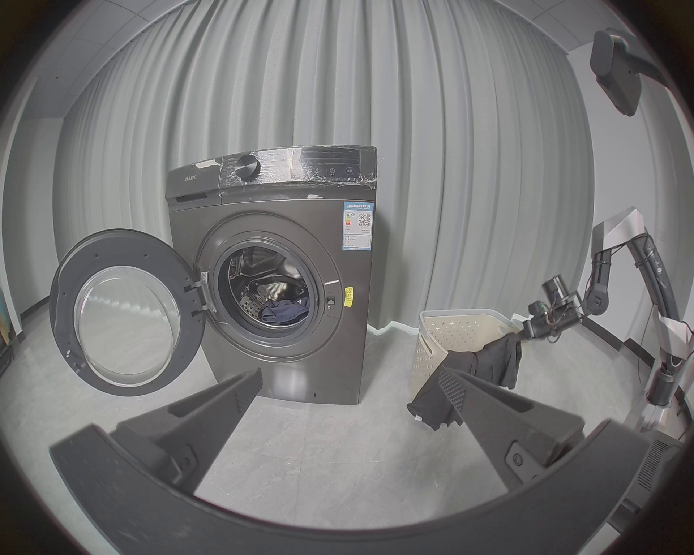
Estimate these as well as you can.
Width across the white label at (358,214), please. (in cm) 6.8
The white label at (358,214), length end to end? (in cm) 10.8
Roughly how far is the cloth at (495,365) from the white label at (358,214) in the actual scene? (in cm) 57.4
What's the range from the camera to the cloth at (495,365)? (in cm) 42.9
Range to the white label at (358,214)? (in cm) 41.1
